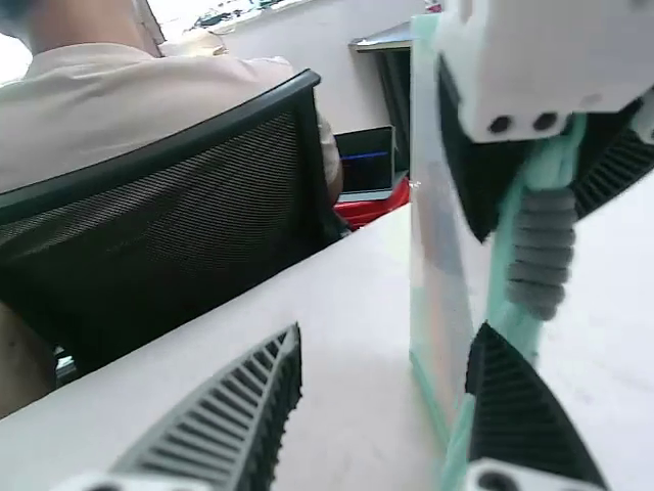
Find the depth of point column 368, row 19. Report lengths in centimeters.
233.9
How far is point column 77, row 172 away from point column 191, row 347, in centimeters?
19.7
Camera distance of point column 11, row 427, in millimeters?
437
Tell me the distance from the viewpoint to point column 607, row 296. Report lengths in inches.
12.0
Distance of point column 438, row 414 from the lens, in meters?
0.263
